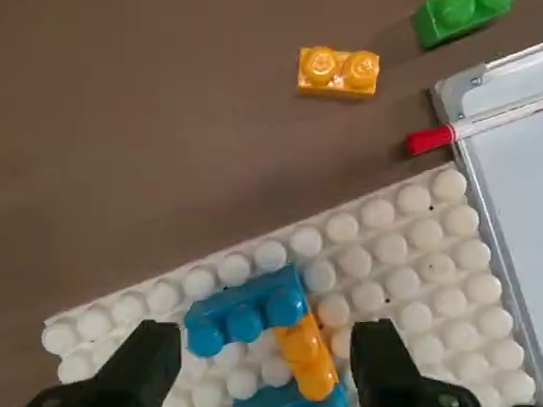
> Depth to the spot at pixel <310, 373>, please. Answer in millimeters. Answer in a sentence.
In this image, the depth of the spot at pixel <310, 373> is roughly 301 mm.
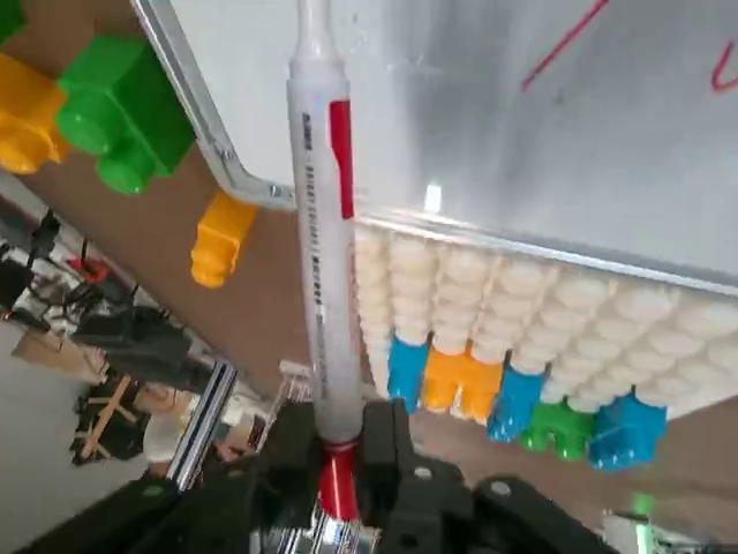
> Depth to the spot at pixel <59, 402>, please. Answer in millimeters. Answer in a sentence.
In this image, the depth of the spot at pixel <59, 402> is roughly 3188 mm.
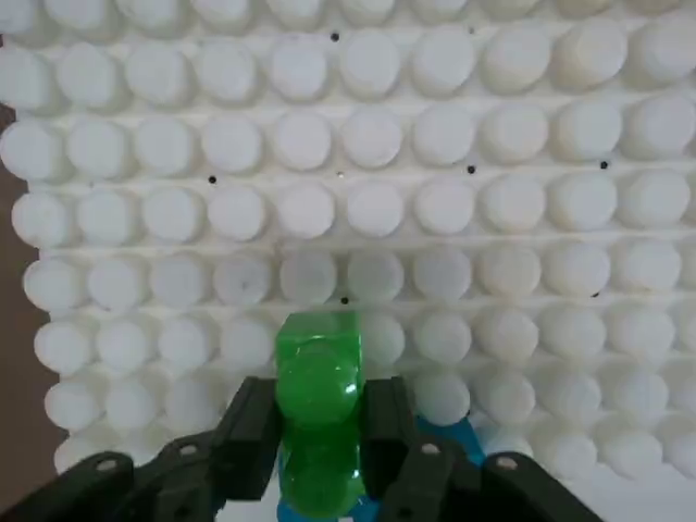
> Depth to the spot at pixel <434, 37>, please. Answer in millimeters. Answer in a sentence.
In this image, the depth of the spot at pixel <434, 37> is roughly 177 mm.
